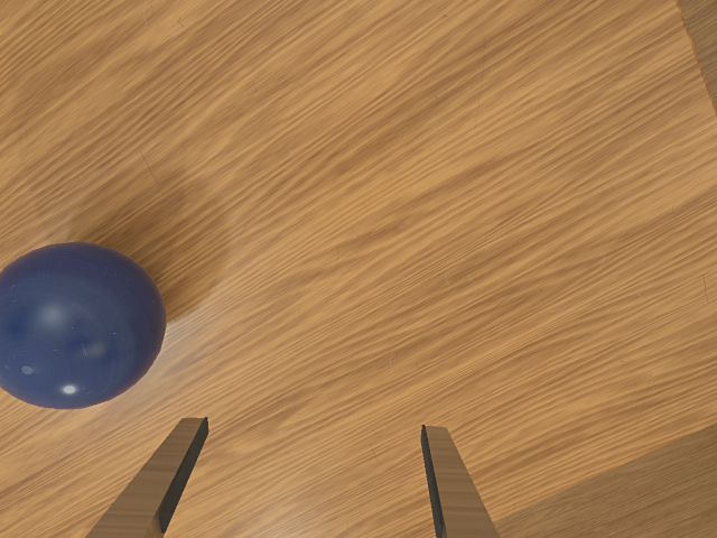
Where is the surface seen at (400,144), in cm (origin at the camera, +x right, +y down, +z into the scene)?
(1.8, -5.2, 20.8)

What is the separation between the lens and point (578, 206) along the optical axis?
218 millimetres

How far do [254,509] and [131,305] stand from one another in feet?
0.519

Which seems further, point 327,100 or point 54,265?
point 327,100

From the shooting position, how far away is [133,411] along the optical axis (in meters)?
0.258

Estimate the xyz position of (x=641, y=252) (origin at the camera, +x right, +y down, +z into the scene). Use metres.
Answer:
(0.128, -0.007, 0.226)

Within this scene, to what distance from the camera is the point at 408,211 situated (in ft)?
0.717

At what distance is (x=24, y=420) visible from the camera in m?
0.260

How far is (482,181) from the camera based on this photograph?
214mm

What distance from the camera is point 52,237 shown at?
22.3cm

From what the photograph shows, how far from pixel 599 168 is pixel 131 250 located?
20.9cm

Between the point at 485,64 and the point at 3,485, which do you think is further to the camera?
the point at 3,485

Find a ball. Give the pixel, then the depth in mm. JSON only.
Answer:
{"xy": [76, 325], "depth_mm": 172}

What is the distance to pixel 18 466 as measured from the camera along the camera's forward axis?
0.271 m

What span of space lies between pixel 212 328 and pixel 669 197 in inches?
8.50

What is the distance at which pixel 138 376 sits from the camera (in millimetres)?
197

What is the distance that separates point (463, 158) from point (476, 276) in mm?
55

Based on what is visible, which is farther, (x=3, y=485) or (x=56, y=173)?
(x=3, y=485)
